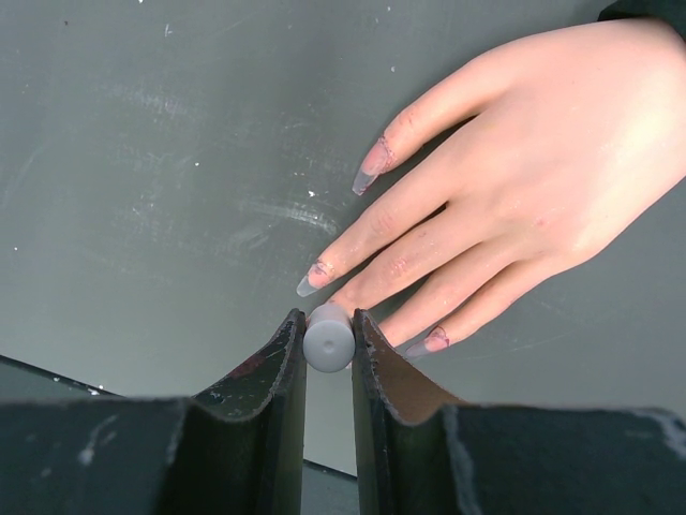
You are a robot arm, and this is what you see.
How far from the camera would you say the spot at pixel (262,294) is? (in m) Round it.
About 0.20 metres

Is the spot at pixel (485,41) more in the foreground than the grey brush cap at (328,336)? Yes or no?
No

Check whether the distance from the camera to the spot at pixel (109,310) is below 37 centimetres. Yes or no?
Yes

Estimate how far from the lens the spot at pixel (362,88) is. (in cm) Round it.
About 18 centimetres

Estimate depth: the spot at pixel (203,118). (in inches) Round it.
About 7 inches

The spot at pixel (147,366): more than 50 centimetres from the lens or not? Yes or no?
No

